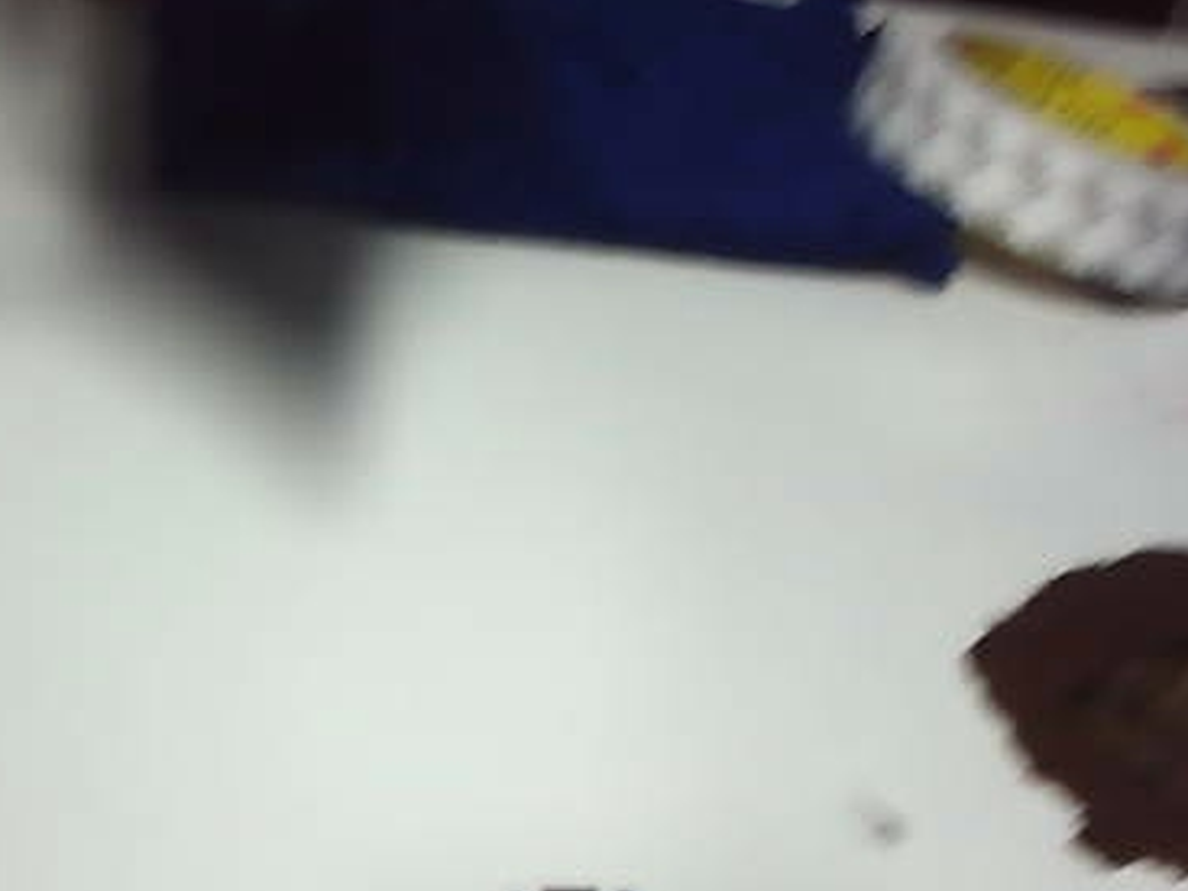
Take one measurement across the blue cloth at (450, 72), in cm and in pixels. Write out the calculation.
Physical size ≈ 19.9 cm
Edge pixels: (157, 30), (849, 130)
Apparent size = √((849 − 157)² + (130 − 30)²) = 699 px
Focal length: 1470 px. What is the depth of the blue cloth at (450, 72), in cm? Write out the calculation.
Distance = focal length × physical size ÷ apparent size = 1470 × 19.9 ÷ 699 = 41.8 cm
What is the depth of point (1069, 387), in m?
0.352
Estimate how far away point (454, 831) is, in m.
0.216
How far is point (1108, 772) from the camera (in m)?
0.252
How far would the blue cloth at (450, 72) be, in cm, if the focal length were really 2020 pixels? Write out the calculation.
Distance = focal length × physical size ÷ apparent size = 2020 × 19.9 ÷ 699 = 57.5 cm
